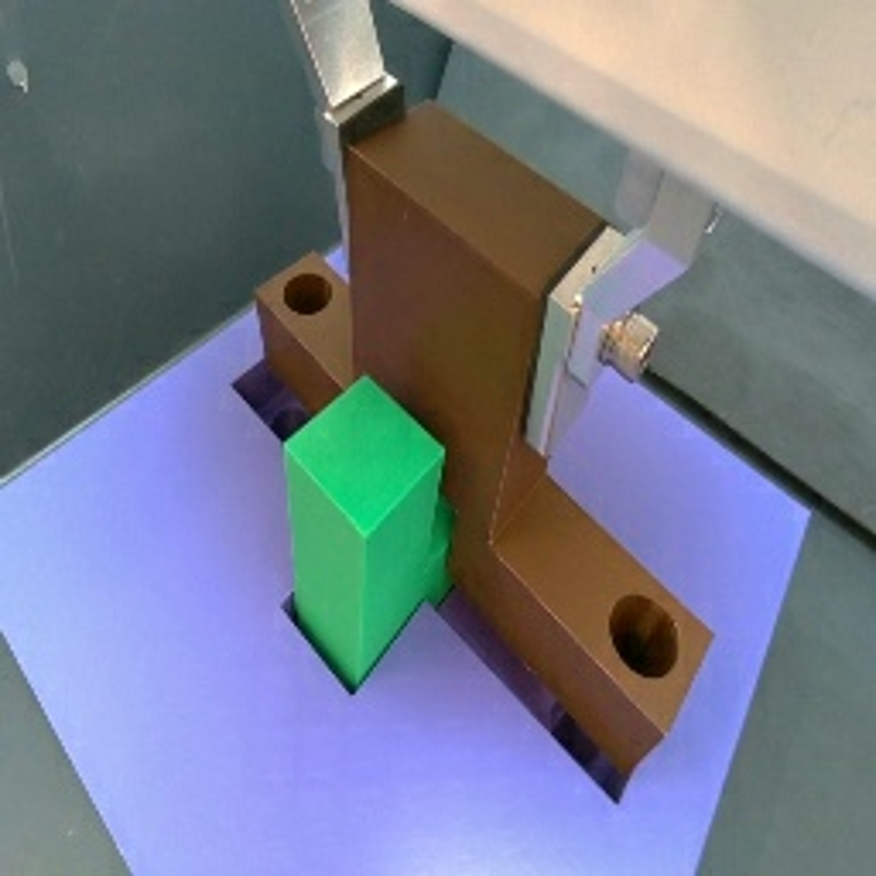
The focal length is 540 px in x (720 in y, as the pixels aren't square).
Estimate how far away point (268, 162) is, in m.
0.317
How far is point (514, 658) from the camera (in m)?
0.195
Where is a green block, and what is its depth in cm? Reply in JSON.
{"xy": [364, 477], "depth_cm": 13.6}
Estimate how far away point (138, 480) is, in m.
0.195
